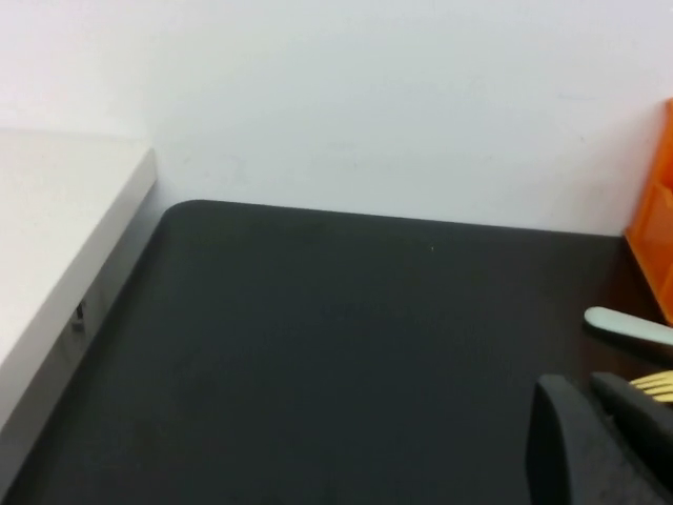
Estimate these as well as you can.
Where in the image can you see a white ledge?
(53, 241)
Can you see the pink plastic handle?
Nope.
For this image, is the mint spoon less than 87cm away from the camera?
Yep.
